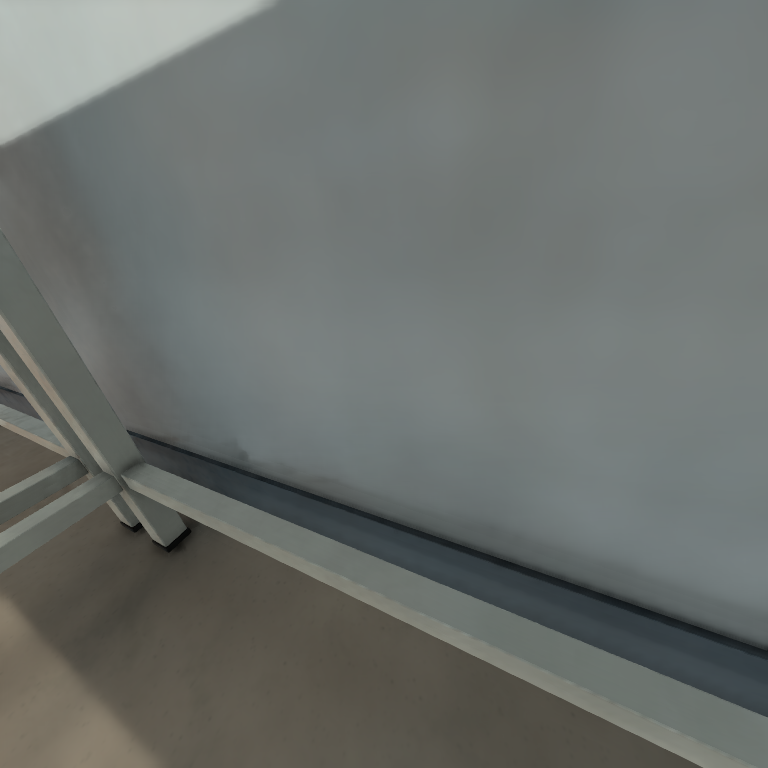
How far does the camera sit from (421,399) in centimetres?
30.1

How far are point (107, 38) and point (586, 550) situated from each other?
0.647 m

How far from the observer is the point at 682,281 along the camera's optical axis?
0.179m

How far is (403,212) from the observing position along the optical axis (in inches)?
8.91

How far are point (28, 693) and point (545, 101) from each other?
780 mm

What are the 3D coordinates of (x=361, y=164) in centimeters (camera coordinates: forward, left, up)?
(22.3, 1.7, 16.3)

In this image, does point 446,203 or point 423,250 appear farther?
point 423,250

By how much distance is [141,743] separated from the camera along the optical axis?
0.323 metres

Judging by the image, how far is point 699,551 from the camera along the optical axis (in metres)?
0.253

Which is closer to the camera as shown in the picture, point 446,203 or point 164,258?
point 446,203

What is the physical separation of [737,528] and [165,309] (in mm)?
638

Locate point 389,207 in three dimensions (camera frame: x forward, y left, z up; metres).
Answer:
(0.229, -0.004, 0.135)

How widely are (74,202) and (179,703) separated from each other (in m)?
0.627

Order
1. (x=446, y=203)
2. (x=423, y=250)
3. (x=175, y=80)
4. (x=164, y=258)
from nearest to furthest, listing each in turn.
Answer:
(x=446, y=203) < (x=423, y=250) < (x=175, y=80) < (x=164, y=258)

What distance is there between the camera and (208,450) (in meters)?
0.565

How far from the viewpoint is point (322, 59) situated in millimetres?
203

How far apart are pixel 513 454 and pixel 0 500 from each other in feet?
2.199

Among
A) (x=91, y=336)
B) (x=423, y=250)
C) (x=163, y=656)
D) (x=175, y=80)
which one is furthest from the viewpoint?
(x=91, y=336)

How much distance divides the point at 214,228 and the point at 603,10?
1.072ft

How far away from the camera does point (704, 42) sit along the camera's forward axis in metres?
0.138

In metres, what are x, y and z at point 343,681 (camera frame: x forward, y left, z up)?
(0.352, 0.047, -0.349)

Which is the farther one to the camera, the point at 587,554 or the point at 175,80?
the point at 587,554

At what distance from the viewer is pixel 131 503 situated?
47.1 cm
